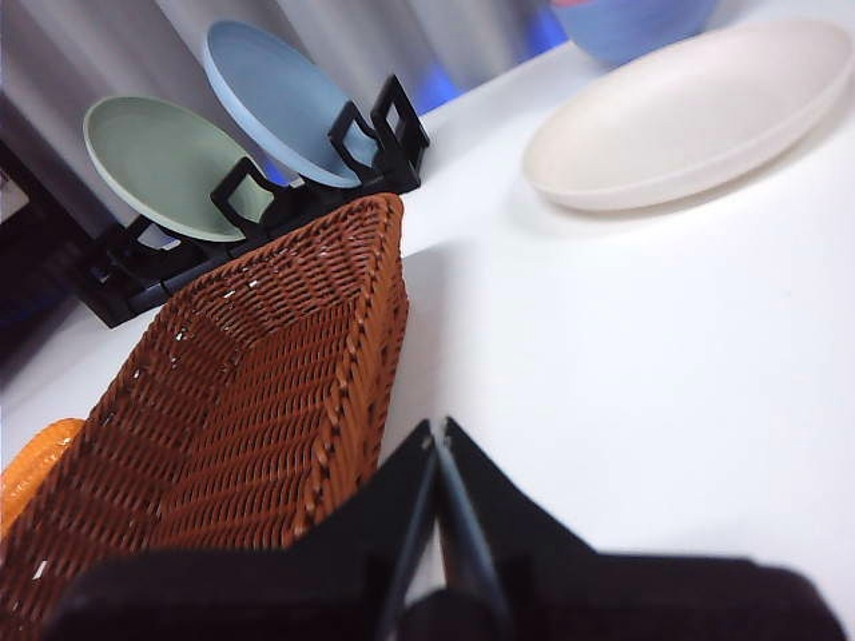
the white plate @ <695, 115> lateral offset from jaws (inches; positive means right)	7
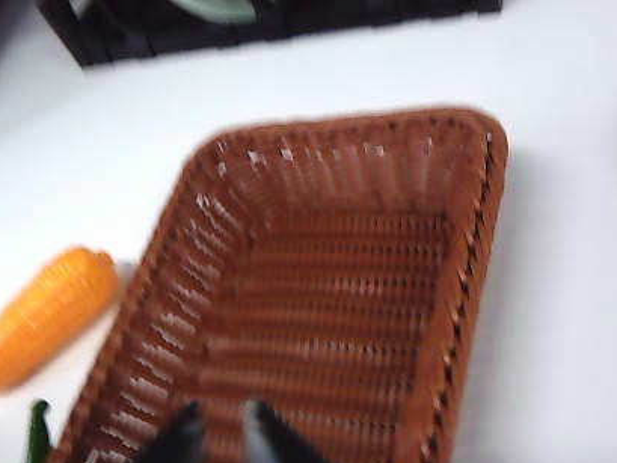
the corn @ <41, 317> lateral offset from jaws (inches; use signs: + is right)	-5
